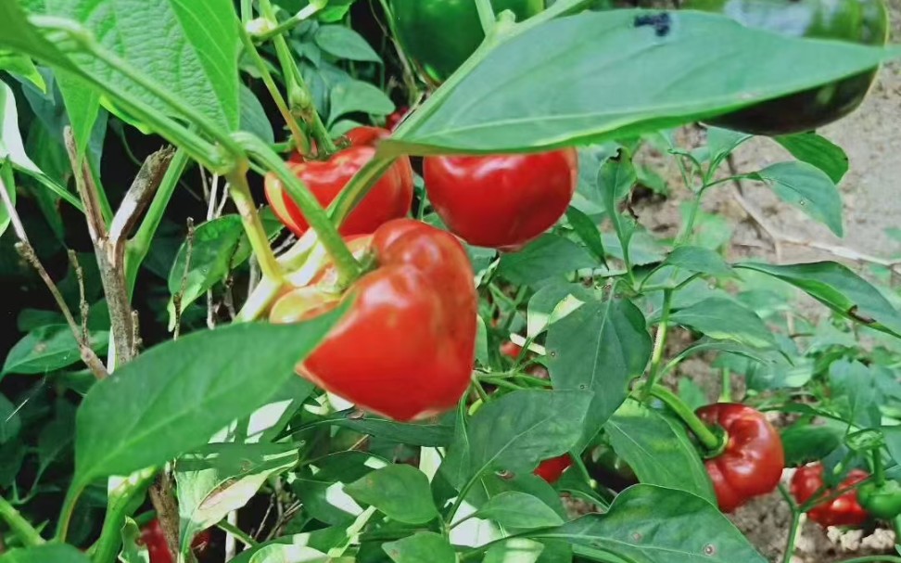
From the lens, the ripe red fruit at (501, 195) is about 17.5in away.
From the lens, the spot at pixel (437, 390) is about 15.0in away.
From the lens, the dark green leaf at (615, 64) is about 12.3in away.
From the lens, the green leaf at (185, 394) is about 11.9in away.
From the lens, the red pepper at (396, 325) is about 14.2in away.
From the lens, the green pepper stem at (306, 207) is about 13.7in away.
